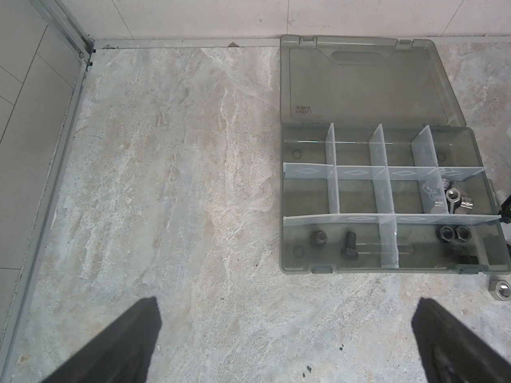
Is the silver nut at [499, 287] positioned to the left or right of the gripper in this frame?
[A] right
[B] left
[A] right
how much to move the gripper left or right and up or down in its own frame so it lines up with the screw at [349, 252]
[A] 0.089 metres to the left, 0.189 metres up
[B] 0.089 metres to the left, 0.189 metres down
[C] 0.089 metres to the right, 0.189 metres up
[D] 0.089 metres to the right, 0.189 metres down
[D] 0.089 metres to the right, 0.189 metres down
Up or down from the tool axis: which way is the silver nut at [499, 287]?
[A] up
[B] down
[B] down
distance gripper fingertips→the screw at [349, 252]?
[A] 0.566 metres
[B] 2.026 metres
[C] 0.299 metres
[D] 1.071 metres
[C] 0.299 metres
